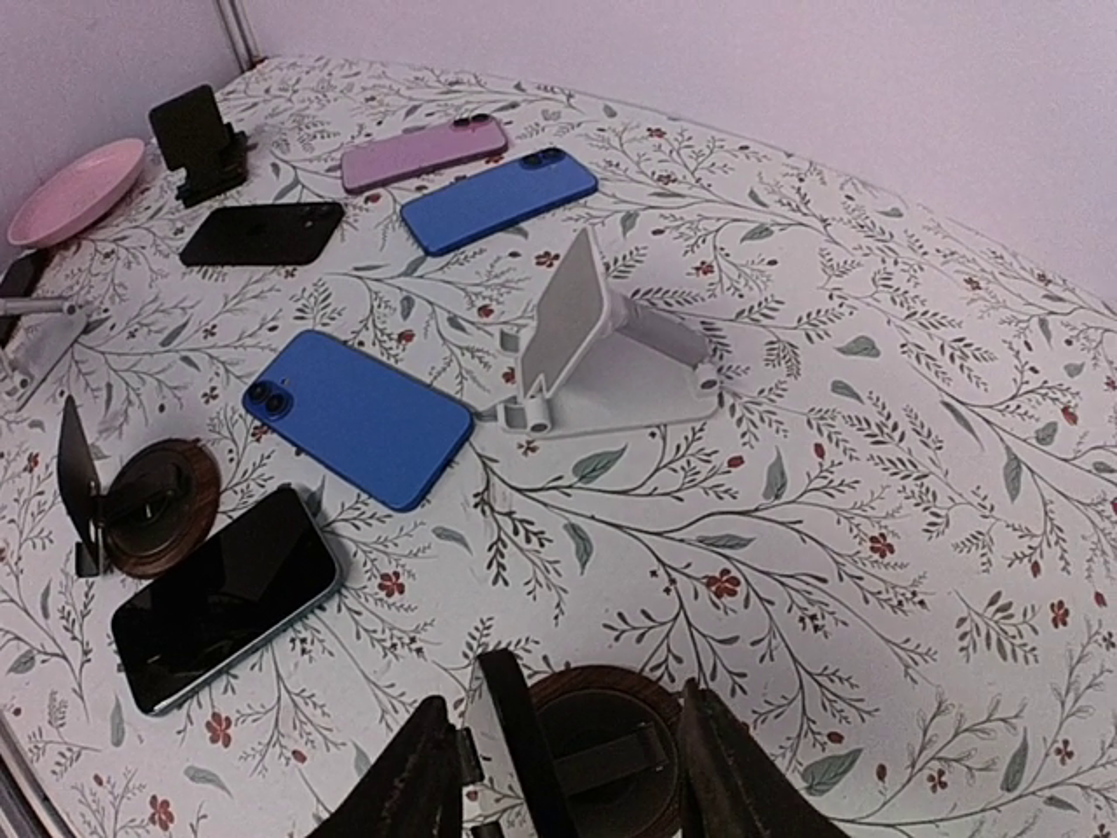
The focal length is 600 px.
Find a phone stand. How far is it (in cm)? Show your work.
Pixel: (660, 370)
Opposite edges: (540, 437), (656, 312)
Apparent size = sqrt((656 - 540)^2 + (437 - 312)^2) = 171 px
Real size ≈ 8.9 cm
Distance = focal length * real size / apparent size = 600 * 8.9 / 171 = 31.2 cm
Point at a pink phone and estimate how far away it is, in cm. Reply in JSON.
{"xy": [374, 164], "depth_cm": 47.1}
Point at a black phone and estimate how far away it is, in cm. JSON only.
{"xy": [266, 234], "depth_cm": 43.1}
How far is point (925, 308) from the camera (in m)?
0.365
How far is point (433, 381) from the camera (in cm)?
34.8
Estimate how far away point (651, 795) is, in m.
0.213
